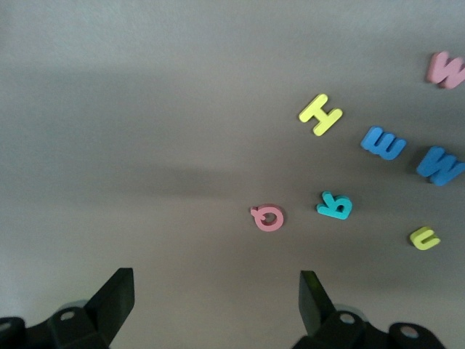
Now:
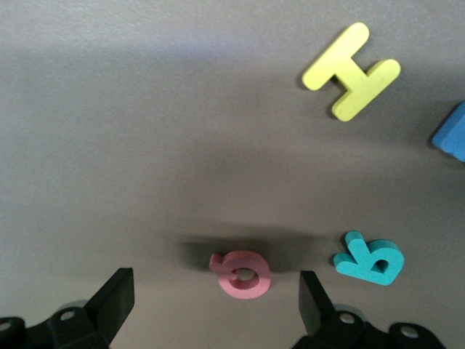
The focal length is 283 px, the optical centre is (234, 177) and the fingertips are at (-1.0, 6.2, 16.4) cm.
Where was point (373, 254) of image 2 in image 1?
[336, 202]
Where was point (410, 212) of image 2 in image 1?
[353, 179]
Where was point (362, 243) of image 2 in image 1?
[330, 196]
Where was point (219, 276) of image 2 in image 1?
[255, 218]
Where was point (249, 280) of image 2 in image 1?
[271, 220]
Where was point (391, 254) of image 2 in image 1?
[345, 202]
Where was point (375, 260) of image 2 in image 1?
[337, 205]
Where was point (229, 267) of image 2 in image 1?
[261, 213]
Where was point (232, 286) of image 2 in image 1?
[262, 224]
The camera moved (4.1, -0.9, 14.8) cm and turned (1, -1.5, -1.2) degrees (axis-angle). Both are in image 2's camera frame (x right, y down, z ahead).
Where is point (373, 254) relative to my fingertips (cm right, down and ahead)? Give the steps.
In image 1: (336, 202)
Lens distortion: small
Corrected for the turn = (336, 202) rotated by (-1, 1.5, 1.2) degrees = (344, 209)
Disparity in y = 209 - 254 = -45 px
Pixels from centre = 209 - 177 = 32 px
Depth = (focal length * move down - pixels from centre * move ahead) / disparity = (283 * (-0.9) - 32 * 14.8) / (-45) = (-254.7 - 473.6) / (-45) = -728.3 / (-45) = 16.2 cm
Right of the camera: about 8.1 cm
Down from the camera: about 4.5 cm
Offset = (right, down, depth) - fingertips = (8.1, 4.5, 16.2) - (-1.0, 6.2, 16.4) = (9.1, -1.7, -0.2) cm
Between the fingers? no
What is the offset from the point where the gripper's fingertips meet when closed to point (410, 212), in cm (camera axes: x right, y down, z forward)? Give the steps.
In image 1: (353, 179)
Lens distortion: small
Corrected for the turn = (353, 179) rotated by (-1, 1.5, 1.2) degrees = (362, 187)
Disparity in x = 362 - 410 = -48 px
Pixels from centre = 362 - 234 = 128 px
Depth = (focal length * move right - pixels from centre * move ahead) / disparity = (283 * 4.1 - 128 * 14.8) / (-48) = (1160.3 - 1894.4) / (-48) = -734.1 / (-48) = 15.3 cm
Right of the camera = (x - centre x) * depth / focal length = (410 - 234) * 15.3 / 283 = 9.5 cm
Down from the camera = (y - centre y) * depth / focal length = (212 - 177) * 15.3 / 283 = 1.9 cm
Offset = (right, down, depth) - fingertips = (9.5, 1.9, 15.3) - (-1.0, 6.2, 16.4) = (10.5, -4.3, -1.1) cm
Between the fingers? no
